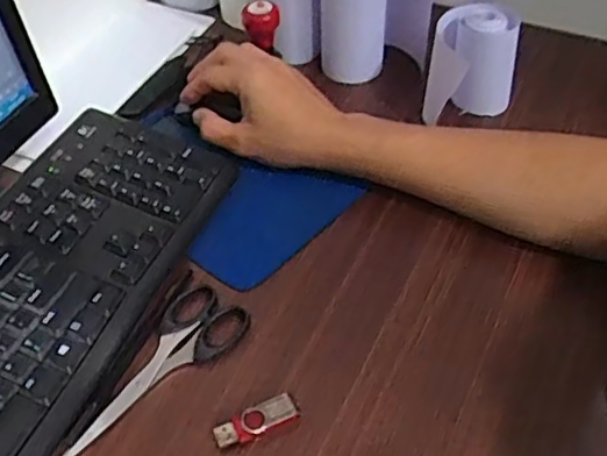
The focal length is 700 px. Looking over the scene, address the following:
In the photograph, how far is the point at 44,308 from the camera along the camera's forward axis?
477mm

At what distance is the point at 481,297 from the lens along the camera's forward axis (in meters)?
0.503

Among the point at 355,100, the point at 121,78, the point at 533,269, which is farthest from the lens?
the point at 121,78

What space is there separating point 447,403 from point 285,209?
19.9cm

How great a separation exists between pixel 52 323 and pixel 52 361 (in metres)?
0.028

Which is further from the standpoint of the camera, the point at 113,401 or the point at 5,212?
the point at 5,212

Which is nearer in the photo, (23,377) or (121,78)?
(23,377)

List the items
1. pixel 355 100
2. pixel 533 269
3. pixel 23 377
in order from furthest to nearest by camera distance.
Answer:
pixel 355 100 > pixel 533 269 > pixel 23 377

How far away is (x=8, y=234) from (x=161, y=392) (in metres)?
0.171

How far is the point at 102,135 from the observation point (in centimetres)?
59.0

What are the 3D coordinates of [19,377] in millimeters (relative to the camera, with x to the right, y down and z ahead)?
(-180, 95, 444)

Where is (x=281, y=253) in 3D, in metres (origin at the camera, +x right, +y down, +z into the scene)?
(-0.017, 0.019, 0.541)

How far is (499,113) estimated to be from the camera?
0.666m

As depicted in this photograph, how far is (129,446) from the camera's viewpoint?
1.410ft

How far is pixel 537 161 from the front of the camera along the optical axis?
20.24 inches

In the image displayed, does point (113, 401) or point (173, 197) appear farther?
point (173, 197)

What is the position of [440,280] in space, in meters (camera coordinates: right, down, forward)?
(0.099, 0.038, 0.508)

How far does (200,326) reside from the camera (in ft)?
1.596

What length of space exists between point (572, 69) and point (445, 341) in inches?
13.61

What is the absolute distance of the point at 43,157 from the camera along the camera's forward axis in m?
0.574

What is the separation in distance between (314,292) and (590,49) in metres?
0.388

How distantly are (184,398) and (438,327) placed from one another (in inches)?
7.09

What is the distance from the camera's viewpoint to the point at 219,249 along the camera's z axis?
1.746 feet
